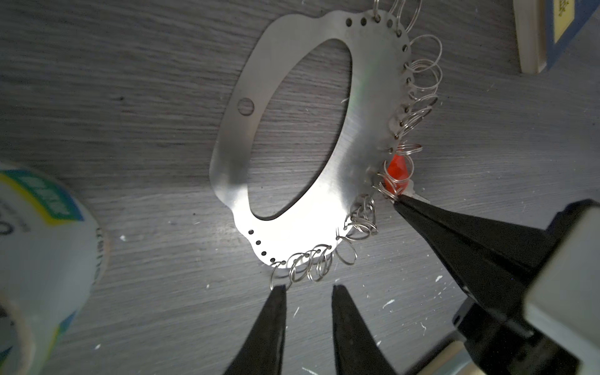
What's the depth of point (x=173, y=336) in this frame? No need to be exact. 146 millimeters
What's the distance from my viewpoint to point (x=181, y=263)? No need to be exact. 132 millimeters
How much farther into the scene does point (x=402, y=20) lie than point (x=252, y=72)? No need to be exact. 23 millimeters
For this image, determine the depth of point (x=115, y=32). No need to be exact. 90 millimeters
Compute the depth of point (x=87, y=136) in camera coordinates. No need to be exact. 97 millimeters
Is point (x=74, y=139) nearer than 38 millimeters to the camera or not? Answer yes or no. No
